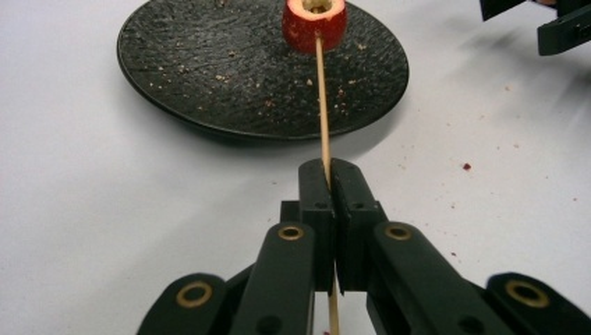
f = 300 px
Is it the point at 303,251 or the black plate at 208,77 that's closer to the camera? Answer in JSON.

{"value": "point at 303,251"}

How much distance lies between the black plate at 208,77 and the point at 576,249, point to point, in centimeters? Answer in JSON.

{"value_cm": 24.3}

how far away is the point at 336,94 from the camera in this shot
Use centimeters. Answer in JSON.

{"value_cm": 20.9}

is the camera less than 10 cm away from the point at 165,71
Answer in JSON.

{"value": false}

